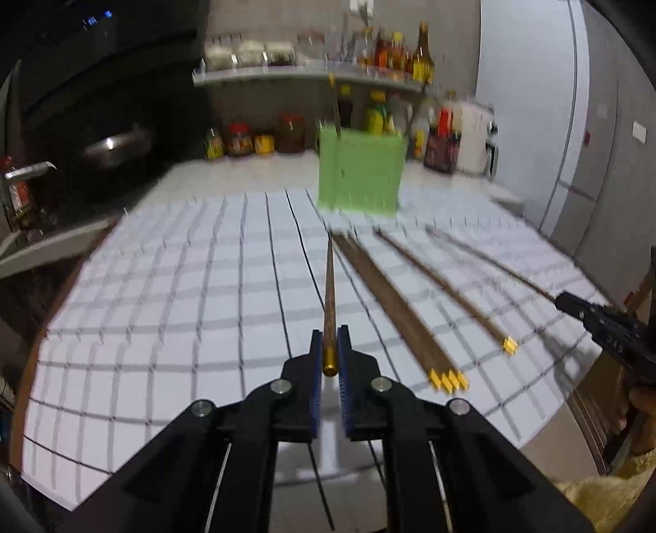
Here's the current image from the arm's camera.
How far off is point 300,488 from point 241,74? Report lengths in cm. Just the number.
81.5
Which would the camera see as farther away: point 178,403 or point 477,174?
point 477,174
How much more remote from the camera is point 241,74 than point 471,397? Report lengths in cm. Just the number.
33.1
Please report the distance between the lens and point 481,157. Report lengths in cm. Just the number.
74.0
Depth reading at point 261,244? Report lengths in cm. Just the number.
31.6
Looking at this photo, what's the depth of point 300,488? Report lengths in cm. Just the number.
11.4
